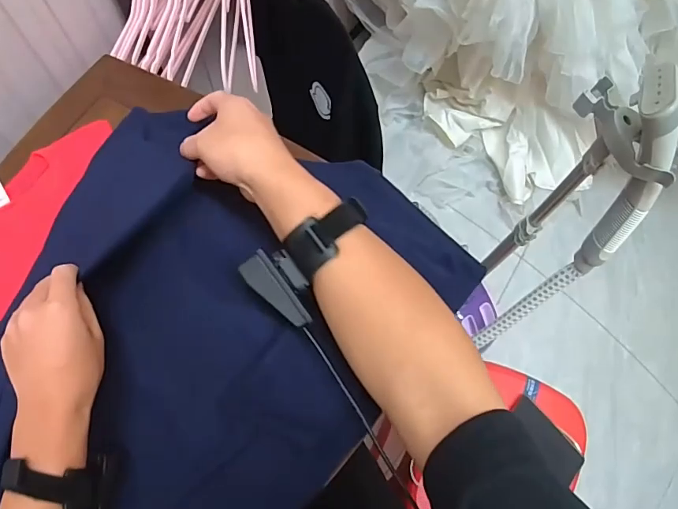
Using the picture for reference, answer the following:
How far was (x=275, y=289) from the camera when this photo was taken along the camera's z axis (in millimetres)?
370

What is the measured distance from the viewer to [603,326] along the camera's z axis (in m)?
1.201

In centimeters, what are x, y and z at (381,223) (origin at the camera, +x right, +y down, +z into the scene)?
(4.1, -2.9, 46.0)

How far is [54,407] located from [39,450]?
0.032m

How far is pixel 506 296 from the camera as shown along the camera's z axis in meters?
1.228

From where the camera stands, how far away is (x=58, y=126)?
1.688ft

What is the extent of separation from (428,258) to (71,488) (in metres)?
0.358

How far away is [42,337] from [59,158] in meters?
0.288

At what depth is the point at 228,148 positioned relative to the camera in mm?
370

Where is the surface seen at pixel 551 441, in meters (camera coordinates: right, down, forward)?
(0.351, 0.265, 0.675)

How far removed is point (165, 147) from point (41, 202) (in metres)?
0.156

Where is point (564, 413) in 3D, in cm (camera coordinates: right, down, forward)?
(38.1, 23.0, 69.9)

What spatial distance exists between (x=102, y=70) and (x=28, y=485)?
0.529 meters

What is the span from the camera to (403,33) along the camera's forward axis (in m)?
1.124

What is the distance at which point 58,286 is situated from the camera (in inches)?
12.03

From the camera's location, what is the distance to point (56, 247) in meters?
0.389

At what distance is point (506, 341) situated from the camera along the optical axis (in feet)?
3.813

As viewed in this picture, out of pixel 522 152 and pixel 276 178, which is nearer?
pixel 276 178

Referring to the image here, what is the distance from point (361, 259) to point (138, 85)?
40.8 cm
